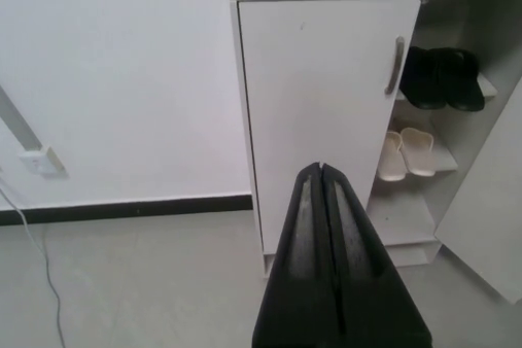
Tell me how wide the slipper at (416,139) is. Tell me briefly. -> Maybe 7.6 cm.
closer to camera: the handle or the slipper at (416,139)? Tell me briefly. -> The handle, it seems.
